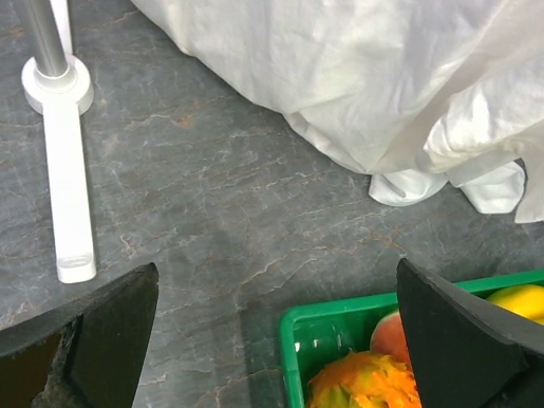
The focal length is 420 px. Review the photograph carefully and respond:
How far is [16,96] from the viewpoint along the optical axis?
0.397 metres

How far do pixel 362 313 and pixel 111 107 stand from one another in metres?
0.325

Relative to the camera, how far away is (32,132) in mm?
391

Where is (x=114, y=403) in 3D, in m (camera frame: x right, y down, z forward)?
(-0.042, 0.054, 0.109)

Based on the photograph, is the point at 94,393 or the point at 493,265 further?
the point at 493,265

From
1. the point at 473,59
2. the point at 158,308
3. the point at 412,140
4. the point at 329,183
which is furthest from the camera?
the point at 329,183

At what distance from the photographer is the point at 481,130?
25.2 cm

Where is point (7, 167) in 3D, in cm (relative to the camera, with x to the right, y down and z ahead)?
(-23.8, -3.3, 37.7)

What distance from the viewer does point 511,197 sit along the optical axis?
511 millimetres

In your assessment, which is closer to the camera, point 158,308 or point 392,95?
point 392,95

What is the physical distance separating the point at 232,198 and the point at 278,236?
0.061 metres

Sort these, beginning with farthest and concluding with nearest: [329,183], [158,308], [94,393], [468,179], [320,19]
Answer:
1. [329,183]
2. [468,179]
3. [158,308]
4. [320,19]
5. [94,393]

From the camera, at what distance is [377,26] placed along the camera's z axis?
283mm

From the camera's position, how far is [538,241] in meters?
0.521

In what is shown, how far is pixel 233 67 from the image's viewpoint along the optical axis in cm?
39.6

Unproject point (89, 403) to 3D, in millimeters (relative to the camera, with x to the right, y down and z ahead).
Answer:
(-43, 47, 96)

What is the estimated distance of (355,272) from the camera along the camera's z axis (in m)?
0.439

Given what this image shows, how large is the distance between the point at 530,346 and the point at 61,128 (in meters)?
0.394

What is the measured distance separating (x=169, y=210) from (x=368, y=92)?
0.701 feet

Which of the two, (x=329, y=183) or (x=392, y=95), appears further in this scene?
(x=329, y=183)

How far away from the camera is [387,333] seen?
369mm

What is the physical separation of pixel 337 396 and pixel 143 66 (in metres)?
0.372

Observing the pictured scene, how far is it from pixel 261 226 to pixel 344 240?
9.4cm
